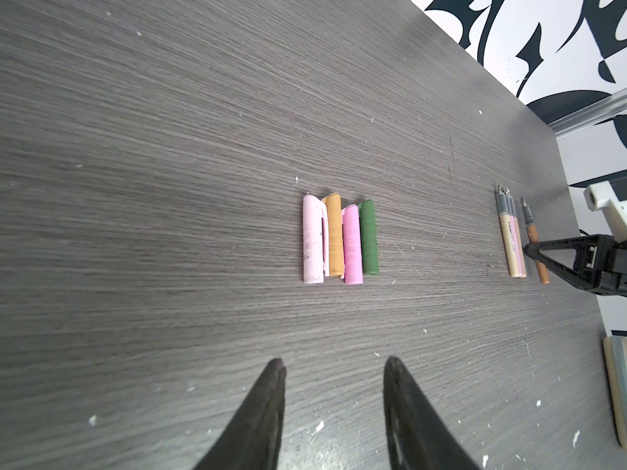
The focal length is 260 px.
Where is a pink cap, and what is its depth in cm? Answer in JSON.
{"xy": [350, 216], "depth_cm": 20.5}
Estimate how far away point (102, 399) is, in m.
0.115
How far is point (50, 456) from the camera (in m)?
0.104
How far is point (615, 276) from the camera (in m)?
0.312
